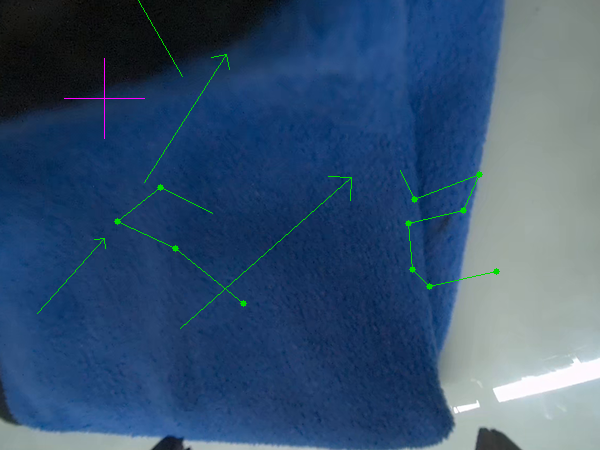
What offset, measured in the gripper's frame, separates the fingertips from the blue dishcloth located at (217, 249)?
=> left: 3.3 cm; up: 4.3 cm; forward: 2.5 cm
